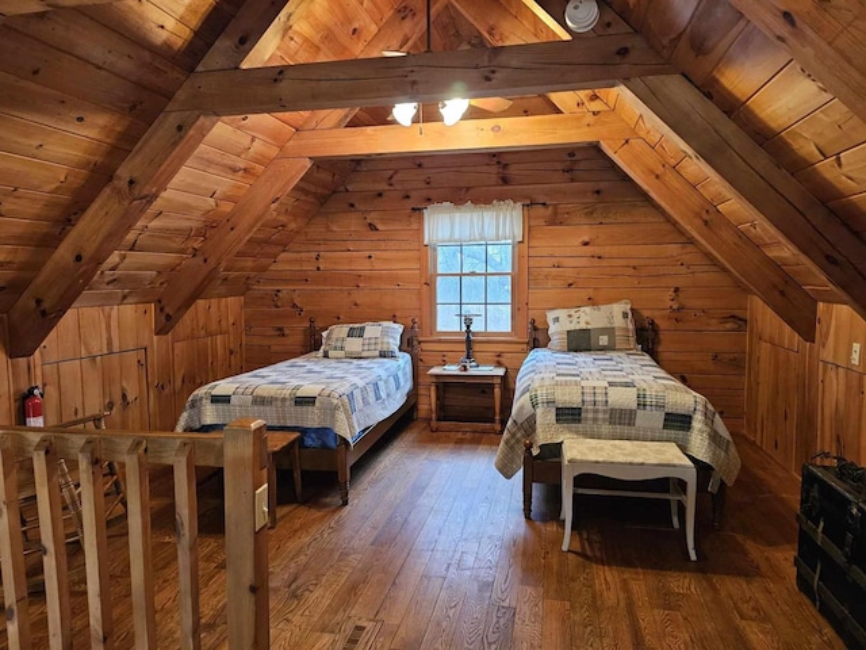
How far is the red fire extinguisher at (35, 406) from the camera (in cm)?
295.3
